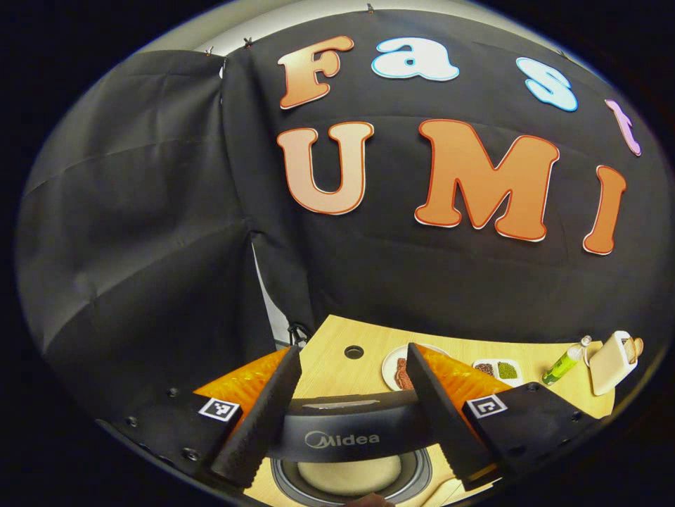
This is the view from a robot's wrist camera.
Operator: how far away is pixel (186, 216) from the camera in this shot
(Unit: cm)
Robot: 61.6 cm
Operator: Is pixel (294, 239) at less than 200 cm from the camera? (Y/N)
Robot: Y
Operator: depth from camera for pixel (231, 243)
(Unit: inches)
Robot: 32.2 in
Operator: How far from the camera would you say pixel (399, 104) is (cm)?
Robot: 44.7 cm
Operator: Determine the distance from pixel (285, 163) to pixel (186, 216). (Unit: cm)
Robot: 39.3 cm
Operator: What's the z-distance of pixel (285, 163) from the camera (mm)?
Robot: 701 mm
